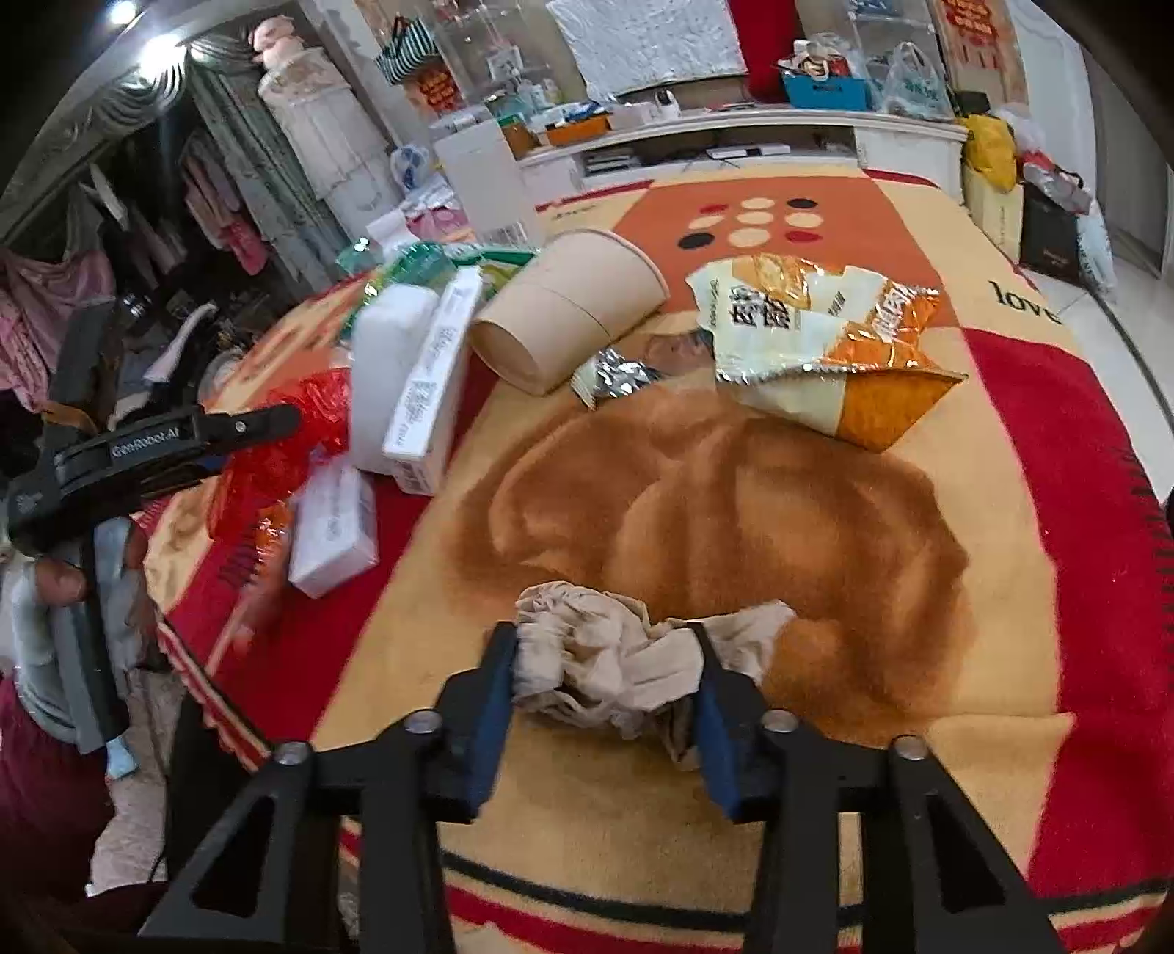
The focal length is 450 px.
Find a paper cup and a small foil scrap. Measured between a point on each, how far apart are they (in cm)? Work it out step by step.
Paper cup: pixel (588, 289), depth ≈ 20.1 cm
Small foil scrap: pixel (605, 376), depth ≈ 19.8 cm
Gap across the image ≈ 4.8 cm
Depth gap = 20.1 - 19.8 = 0.3 cm
Straight-line distance = sqrt(gap across the image^2 + depth gap^2) = sqrt(4.8^2 + 0.3^2) = 4.8 cm
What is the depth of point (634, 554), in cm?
15.5
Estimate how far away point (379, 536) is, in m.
0.208
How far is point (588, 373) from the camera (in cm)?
19.9
